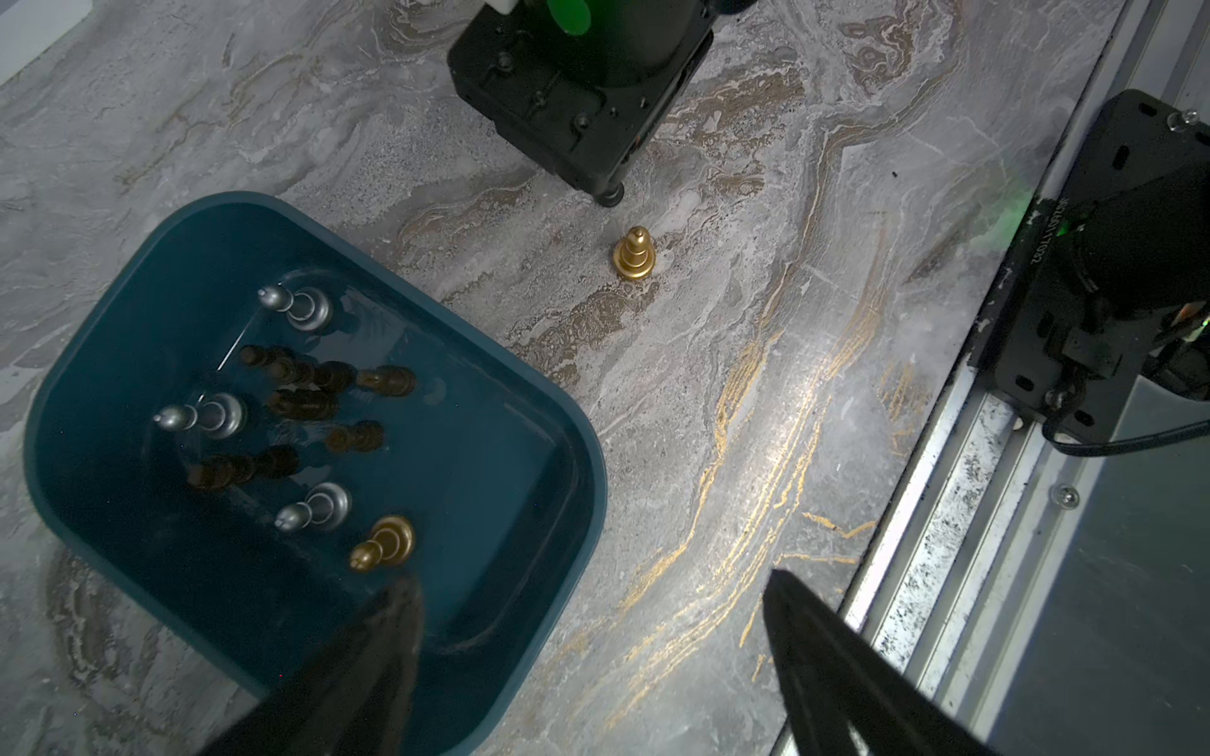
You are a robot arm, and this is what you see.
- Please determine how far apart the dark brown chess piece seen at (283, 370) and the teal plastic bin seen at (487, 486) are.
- 4.6 inches
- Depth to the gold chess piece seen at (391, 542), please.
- 8.8 inches
